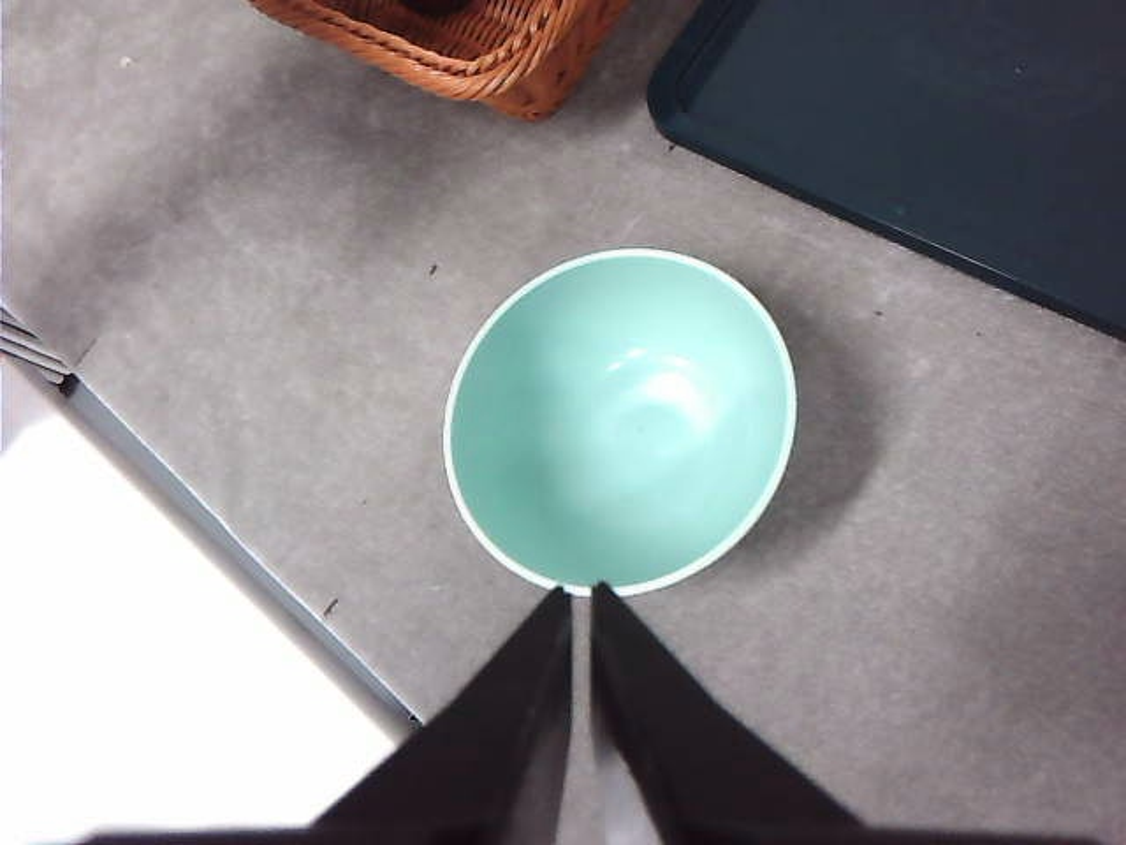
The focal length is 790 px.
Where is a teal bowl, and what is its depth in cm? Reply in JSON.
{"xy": [623, 405], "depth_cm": 31.4}
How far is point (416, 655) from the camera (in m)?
0.318
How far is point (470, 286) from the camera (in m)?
0.364
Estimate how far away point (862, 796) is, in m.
0.252
